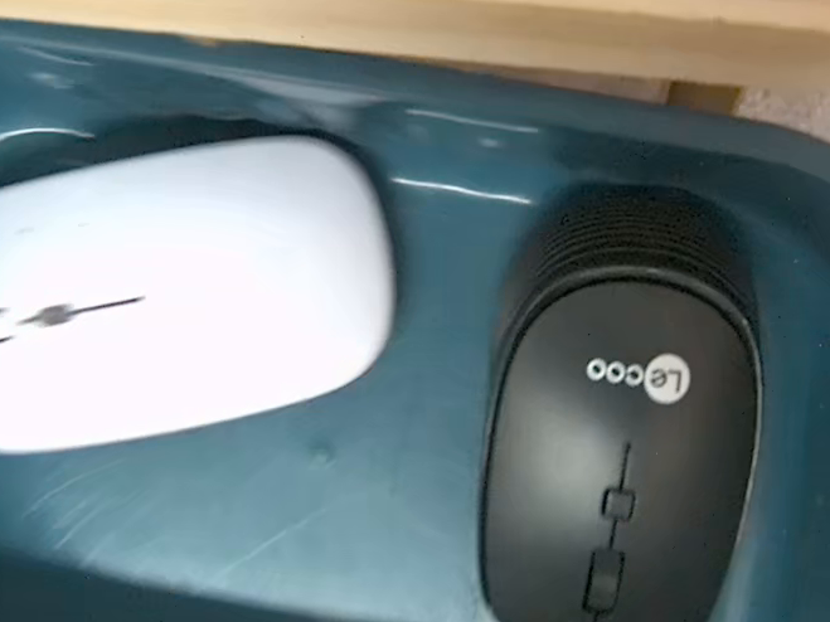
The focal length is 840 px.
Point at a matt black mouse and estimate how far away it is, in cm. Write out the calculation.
Position in the image: (624, 353)
Edge pixels: (493, 412), (755, 439)
Span in the image = √((755 - 493)² + (439 - 412)²) = 263 px
Actual span ≈ 5.7 cm
Distance from the camera = focal length × actual span / span in the image = 840 × 5.7 / 263 = 18.2 cm
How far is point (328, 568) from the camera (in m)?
0.213
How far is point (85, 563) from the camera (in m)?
0.214
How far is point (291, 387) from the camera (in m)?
0.191
